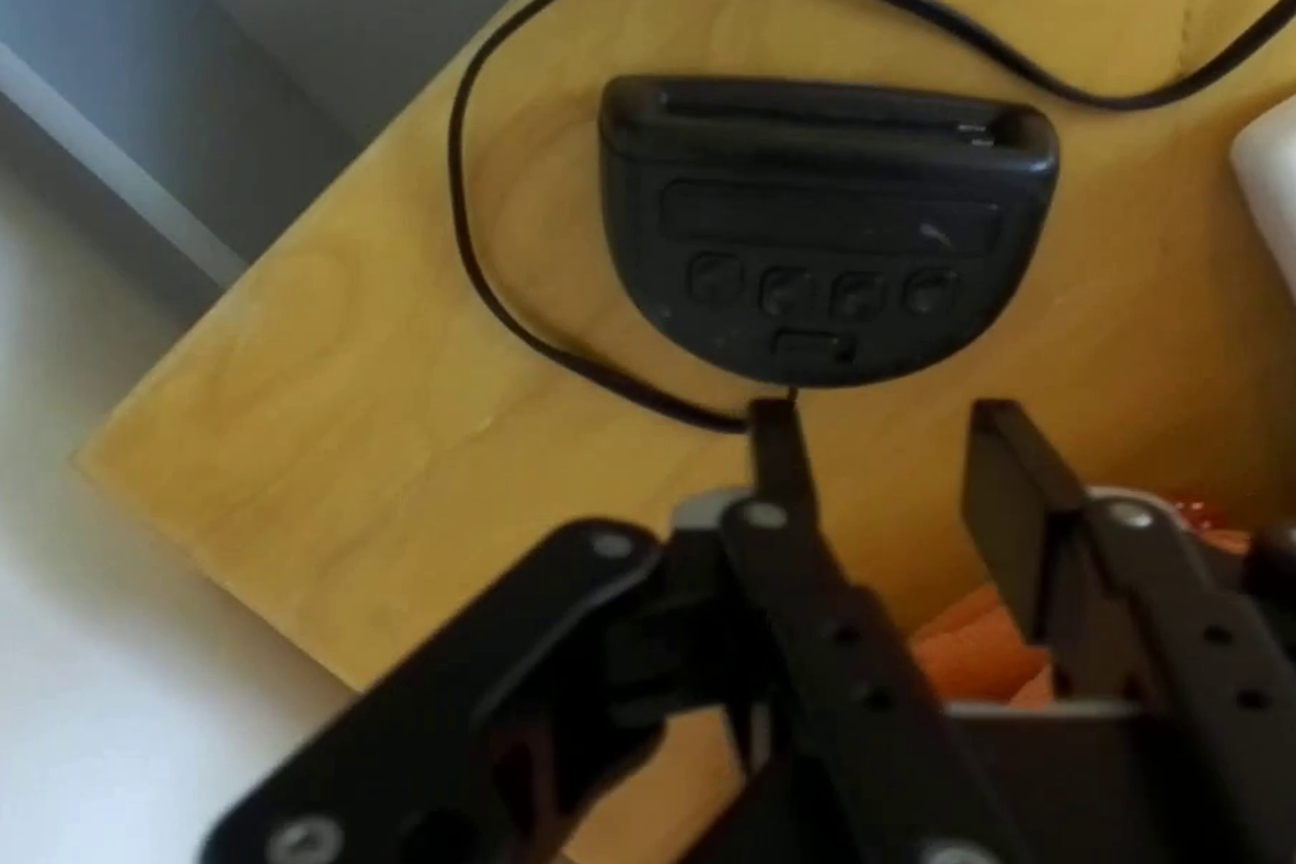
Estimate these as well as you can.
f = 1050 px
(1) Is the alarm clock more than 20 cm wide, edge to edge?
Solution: nope
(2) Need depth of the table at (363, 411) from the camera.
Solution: 27.7 cm
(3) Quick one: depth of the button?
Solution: 22.3 cm
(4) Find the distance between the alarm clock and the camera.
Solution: 21.9 cm
